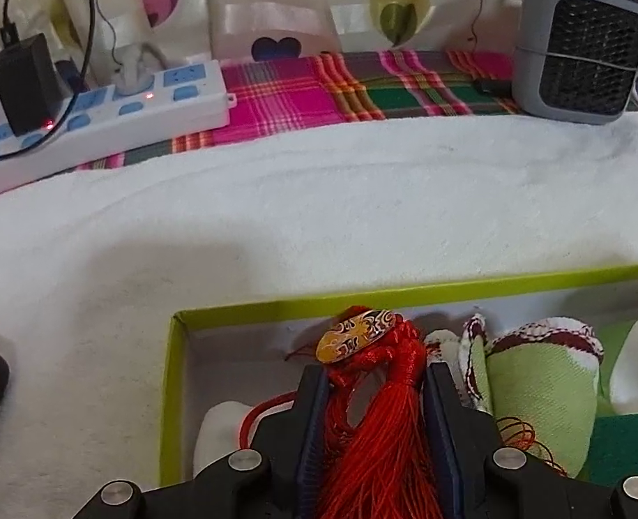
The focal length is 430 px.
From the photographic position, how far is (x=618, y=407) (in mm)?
115

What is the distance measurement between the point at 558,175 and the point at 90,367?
0.28 meters

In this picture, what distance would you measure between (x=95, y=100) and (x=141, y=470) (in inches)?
10.74

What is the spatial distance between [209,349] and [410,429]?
2.98 inches

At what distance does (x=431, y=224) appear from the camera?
0.21 metres

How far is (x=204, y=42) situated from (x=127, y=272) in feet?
0.83

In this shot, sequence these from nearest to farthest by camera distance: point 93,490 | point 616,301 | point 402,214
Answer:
point 93,490
point 616,301
point 402,214

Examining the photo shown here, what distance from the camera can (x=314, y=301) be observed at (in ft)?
0.46

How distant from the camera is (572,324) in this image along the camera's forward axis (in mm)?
108

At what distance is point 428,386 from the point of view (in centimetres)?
10.5

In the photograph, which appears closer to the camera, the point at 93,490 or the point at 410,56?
the point at 93,490

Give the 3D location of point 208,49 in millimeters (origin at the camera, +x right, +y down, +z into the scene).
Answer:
(-105, -189, 350)

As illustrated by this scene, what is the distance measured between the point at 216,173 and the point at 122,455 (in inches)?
6.26

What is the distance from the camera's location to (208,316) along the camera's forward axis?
136 millimetres

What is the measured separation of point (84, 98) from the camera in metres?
0.29

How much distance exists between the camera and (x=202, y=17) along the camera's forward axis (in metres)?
0.33

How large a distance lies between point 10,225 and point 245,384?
182 mm

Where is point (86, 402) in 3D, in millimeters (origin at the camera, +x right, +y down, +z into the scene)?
(-93, 55, 145)

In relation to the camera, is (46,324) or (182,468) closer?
(182,468)

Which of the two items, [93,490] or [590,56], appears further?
[590,56]

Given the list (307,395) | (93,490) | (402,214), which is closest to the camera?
(307,395)

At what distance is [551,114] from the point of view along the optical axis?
0.979 ft

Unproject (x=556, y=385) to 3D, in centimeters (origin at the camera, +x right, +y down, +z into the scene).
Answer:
(6.3, 3.4, 9.9)
